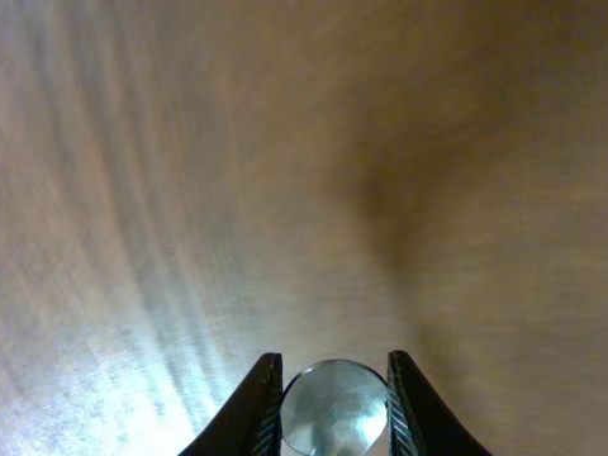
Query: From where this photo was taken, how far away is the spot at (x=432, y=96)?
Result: About 0.109 m from the camera.
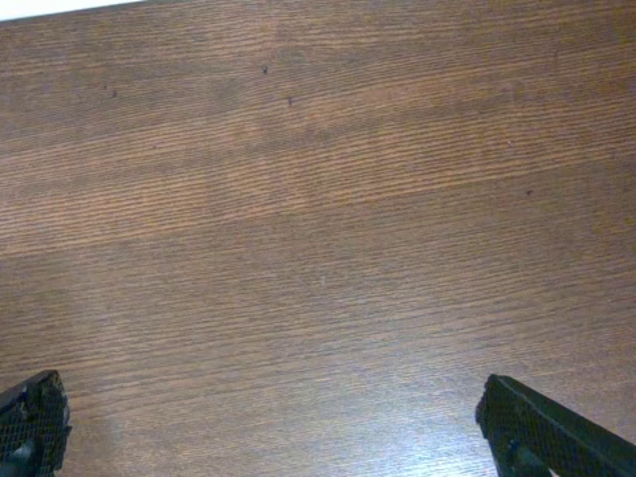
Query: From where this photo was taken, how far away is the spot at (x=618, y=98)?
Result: About 0.298 m from the camera.
